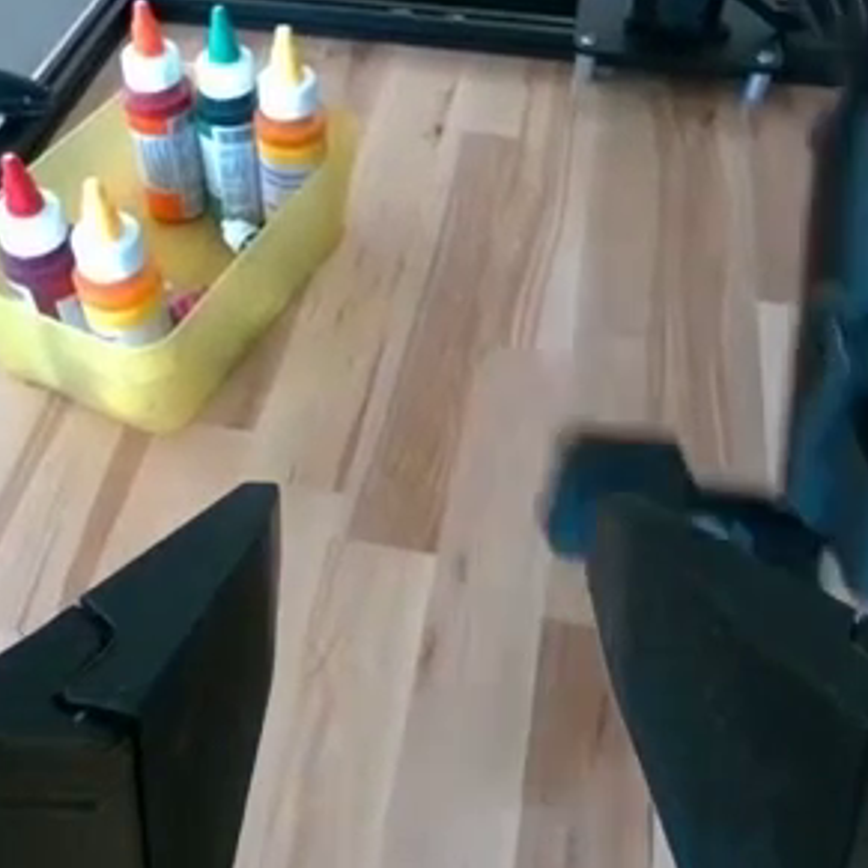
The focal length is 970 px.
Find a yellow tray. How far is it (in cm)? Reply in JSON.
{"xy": [150, 386], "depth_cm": 40.8}
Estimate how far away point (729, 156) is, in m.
0.568
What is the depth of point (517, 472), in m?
0.421
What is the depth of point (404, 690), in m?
0.357
